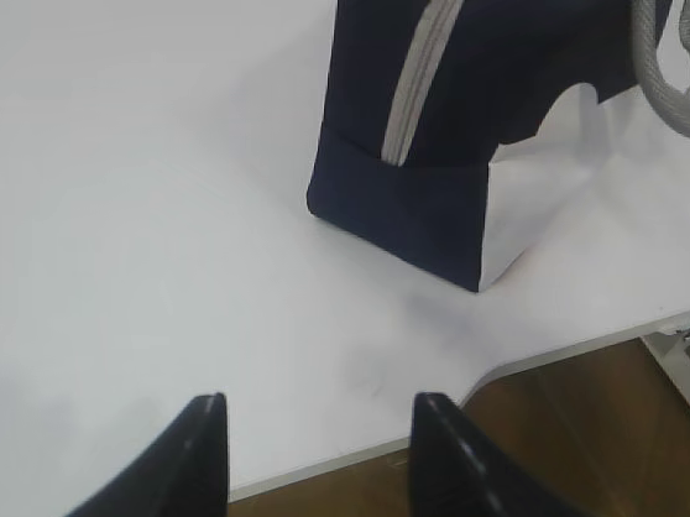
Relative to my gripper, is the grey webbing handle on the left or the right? right
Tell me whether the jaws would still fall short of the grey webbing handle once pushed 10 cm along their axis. yes
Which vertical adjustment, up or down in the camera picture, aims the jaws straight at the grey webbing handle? up
